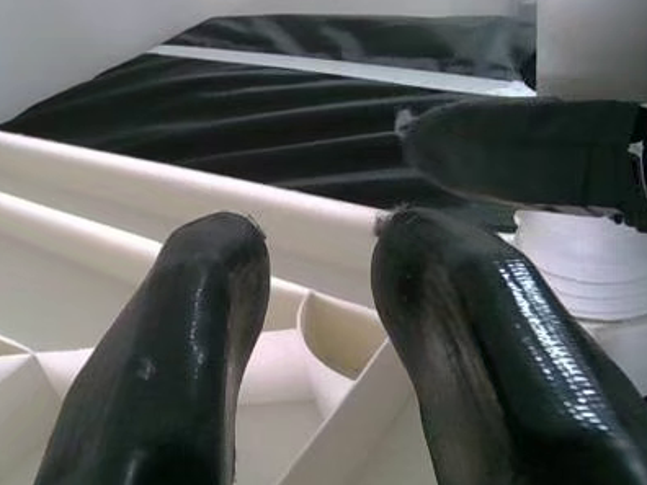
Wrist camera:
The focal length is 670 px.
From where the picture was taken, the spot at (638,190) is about 164 mm away.
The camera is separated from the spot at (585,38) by 176 mm.
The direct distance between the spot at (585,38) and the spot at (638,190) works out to 44 mm.
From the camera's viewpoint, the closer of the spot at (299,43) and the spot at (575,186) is the spot at (575,186).
